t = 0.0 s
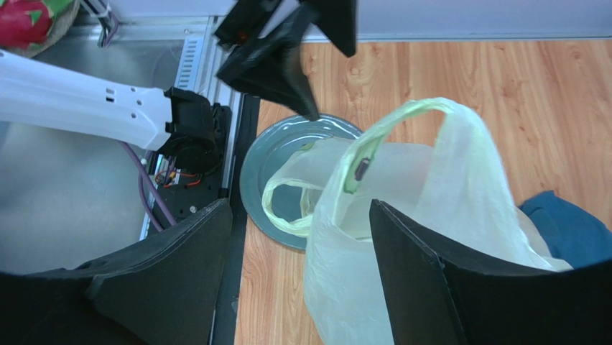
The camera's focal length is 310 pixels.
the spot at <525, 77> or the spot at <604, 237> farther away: The spot at <525, 77>
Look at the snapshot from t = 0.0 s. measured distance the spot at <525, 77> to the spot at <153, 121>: 23.4 inches
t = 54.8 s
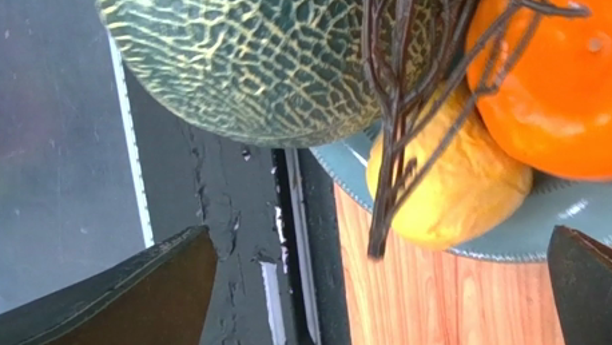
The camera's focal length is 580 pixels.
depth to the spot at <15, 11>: 18.0 inches
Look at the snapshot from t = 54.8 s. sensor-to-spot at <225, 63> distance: 6.5 inches
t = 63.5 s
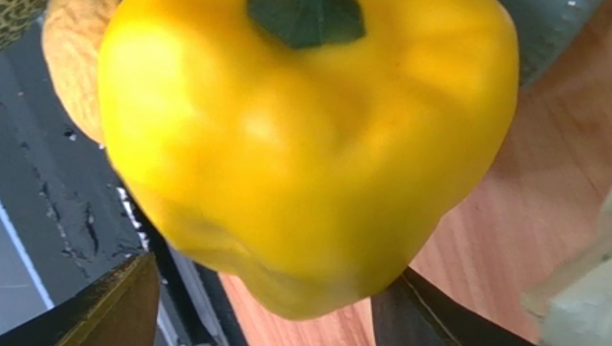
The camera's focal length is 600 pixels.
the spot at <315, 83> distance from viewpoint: 3.9 inches
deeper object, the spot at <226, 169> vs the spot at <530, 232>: The spot at <530, 232>
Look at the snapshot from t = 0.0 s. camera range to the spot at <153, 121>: 14.3 inches
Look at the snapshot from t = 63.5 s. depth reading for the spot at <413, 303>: 4.3 inches
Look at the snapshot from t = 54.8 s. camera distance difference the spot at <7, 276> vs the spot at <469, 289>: 12.1 inches
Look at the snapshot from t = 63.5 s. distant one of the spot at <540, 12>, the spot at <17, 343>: The spot at <540, 12>
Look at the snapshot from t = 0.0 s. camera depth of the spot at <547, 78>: 20.7 inches
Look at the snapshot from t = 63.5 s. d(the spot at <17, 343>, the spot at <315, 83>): 2.5 inches
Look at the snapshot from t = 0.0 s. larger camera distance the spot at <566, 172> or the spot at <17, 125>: The spot at <17, 125>
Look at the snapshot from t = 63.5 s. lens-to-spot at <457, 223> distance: 7.4 inches
